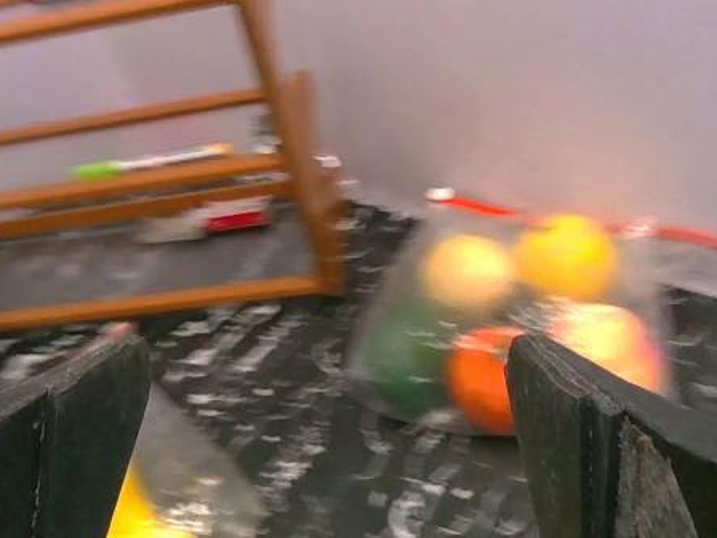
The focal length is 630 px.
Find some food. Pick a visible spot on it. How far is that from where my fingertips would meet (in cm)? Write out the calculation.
Where the fingertips would meet: at (328, 346), depth ≈ 14.9 cm
Food: at (565, 256), depth ≈ 48.6 cm
Ahead = object depth - fingertip depth = 48.6 - 14.9 = 33.7 cm
Right of the fingertips ≈ 16.5 cm
Down from the fingertips ≈ -3.1 cm
Distance = √(ahead² + right² + down²) = √(33.7² + 16.5² + (-3.1)²) = 37.7 cm
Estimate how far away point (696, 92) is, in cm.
44.6
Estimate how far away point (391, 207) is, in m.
0.695
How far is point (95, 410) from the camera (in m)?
0.116
